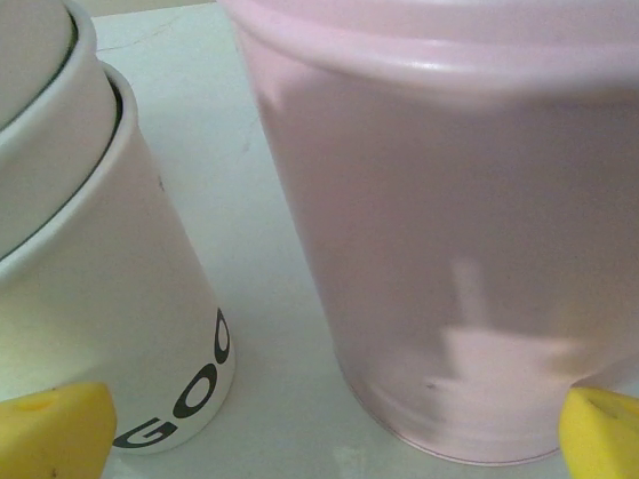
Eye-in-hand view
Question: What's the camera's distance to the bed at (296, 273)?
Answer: I don't see the bed anywhere in the frame.

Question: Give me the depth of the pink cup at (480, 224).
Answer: It's about 0.059 meters away.

